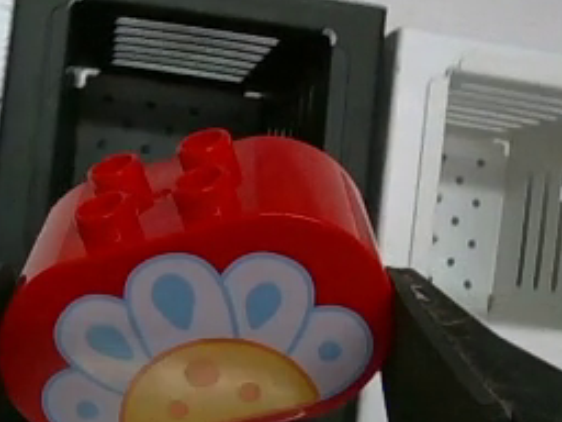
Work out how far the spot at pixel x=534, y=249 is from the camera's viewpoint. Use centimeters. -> 34.6 cm
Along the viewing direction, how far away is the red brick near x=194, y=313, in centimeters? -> 13.2 cm
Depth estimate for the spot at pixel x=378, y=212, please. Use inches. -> 10.0 in
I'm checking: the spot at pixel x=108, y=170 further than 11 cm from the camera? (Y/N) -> Y
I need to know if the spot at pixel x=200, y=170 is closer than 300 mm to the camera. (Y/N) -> Y
